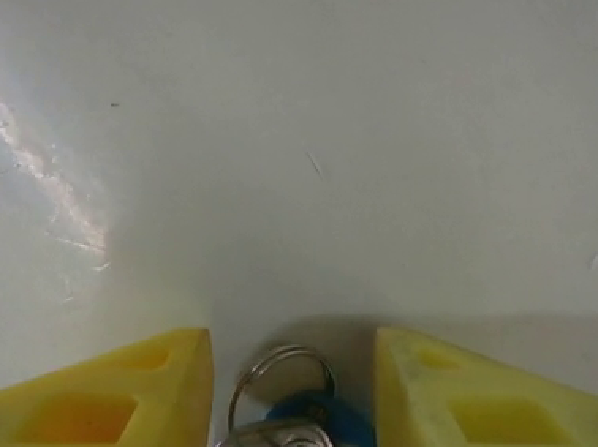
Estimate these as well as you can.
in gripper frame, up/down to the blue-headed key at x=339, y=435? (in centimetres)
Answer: 1.3 cm down
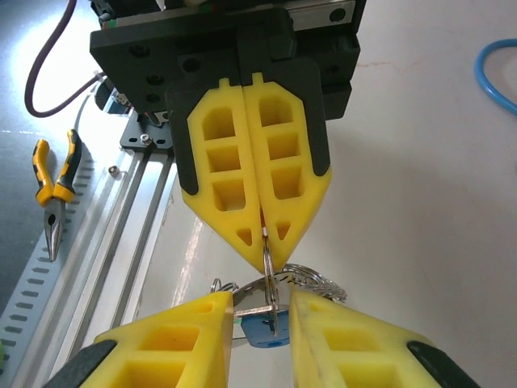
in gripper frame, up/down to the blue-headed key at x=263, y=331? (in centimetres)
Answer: 2.8 cm down
